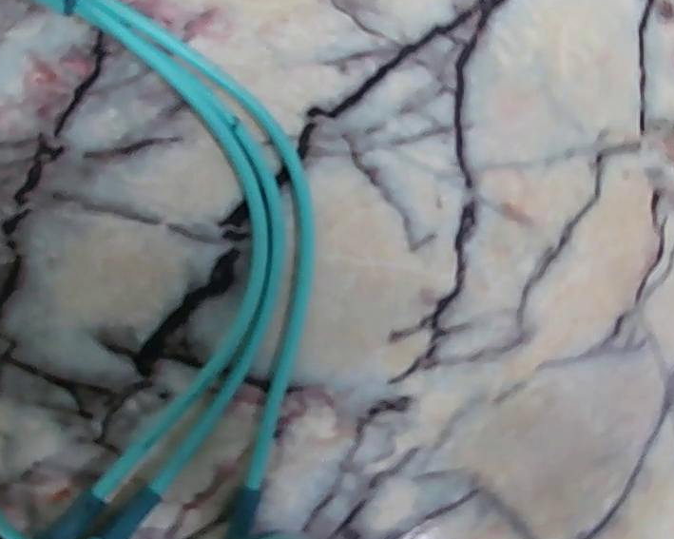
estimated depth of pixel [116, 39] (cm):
14.6
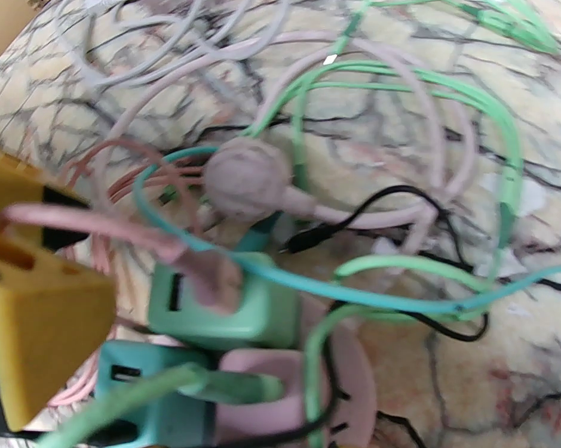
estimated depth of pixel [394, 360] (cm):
16.2
